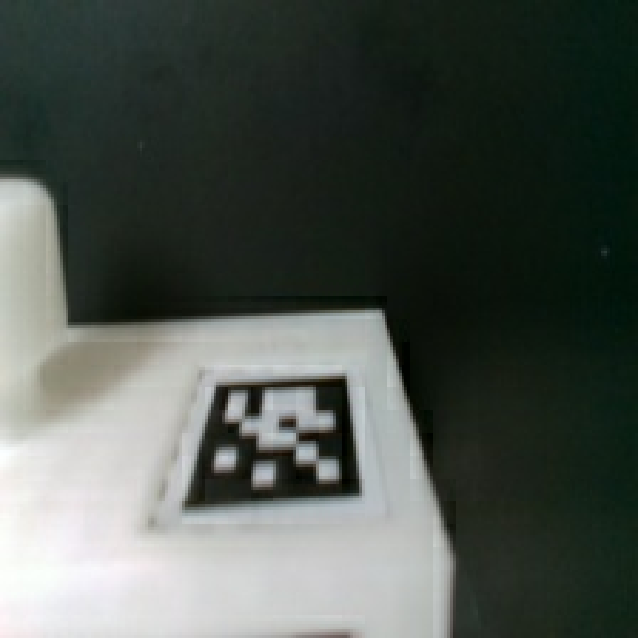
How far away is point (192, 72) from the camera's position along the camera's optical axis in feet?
0.257

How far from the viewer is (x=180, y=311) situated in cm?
8.5

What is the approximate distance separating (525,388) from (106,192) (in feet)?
0.271

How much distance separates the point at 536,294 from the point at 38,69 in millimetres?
93

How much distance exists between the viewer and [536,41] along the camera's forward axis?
0.079m

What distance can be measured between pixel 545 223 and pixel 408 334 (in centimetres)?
2.8

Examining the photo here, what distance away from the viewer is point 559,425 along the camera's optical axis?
0.092 metres

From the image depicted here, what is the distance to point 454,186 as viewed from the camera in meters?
0.083

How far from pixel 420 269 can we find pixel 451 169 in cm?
1.2

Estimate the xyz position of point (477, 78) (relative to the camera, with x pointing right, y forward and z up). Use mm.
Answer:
(27, 80, 23)

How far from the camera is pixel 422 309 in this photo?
8.7cm

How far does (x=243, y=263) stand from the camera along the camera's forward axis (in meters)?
0.084

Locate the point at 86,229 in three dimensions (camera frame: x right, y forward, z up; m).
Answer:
(-0.043, 0.082, 0.009)

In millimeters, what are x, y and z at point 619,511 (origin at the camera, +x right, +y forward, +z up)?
(63, 96, -24)

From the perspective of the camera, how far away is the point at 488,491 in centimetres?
9.4

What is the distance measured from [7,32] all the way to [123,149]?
22mm

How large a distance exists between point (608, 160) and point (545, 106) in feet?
0.045

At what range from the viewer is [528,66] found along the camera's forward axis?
0.080 meters
